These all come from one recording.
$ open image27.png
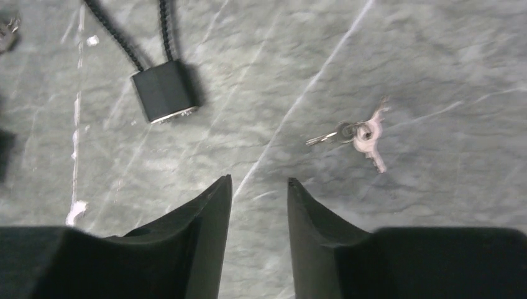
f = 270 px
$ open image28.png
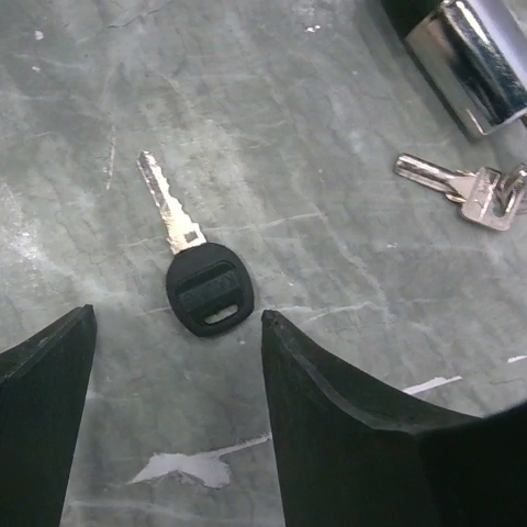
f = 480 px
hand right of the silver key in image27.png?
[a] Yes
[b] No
b
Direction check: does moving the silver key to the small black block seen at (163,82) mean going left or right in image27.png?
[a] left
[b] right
a
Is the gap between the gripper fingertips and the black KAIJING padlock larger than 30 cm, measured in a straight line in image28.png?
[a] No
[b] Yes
a
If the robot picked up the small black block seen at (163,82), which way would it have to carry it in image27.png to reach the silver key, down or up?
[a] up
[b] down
b
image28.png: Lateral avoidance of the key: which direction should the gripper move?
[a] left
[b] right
a
